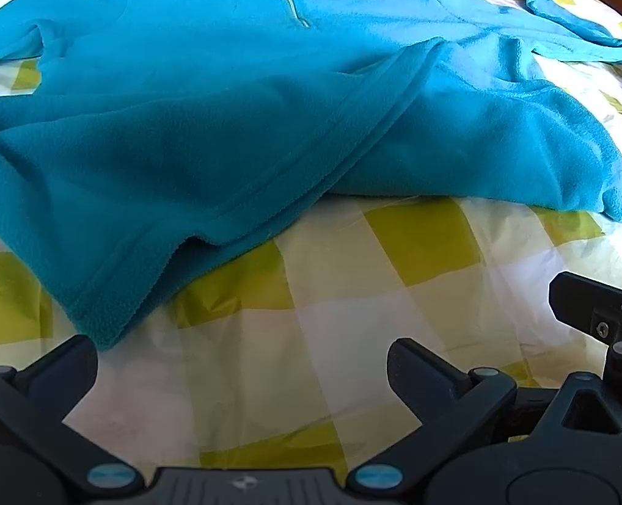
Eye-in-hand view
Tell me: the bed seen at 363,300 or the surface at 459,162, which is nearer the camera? the bed seen at 363,300
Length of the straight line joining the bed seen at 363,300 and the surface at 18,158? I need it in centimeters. 16.7 centimeters
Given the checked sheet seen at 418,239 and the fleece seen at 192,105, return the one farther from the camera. the checked sheet
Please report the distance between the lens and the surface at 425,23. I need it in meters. 0.399 meters
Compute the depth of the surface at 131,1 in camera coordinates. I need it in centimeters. 37.9 centimeters
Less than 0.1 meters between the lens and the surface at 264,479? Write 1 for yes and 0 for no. 1
